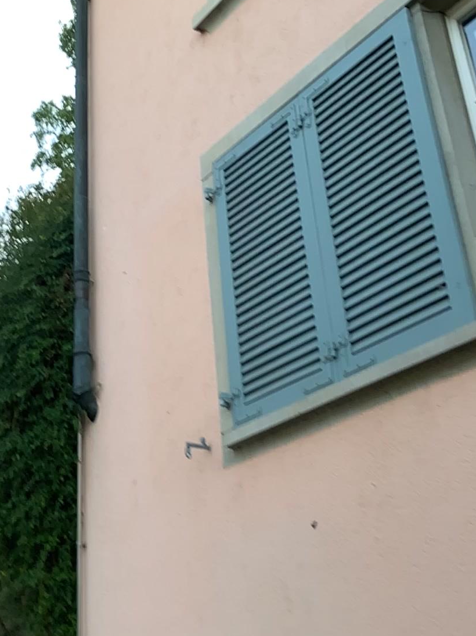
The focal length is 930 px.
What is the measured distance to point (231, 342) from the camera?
443cm

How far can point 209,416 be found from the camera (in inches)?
176

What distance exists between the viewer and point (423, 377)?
3.48 meters

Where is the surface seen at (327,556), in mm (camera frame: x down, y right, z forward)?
(900, 337, 3678)

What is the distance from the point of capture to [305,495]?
151 inches

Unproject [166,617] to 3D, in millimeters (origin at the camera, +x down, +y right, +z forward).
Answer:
(1384, -338, 4469)

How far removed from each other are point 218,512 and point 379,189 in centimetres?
161

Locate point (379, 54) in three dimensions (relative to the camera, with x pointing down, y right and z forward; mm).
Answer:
(-1123, 608, 3940)

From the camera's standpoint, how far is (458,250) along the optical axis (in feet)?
11.2

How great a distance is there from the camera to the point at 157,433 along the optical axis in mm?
4830

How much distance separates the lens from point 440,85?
3713 mm

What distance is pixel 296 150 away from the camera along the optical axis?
14.1 feet

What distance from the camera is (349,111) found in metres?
4.06
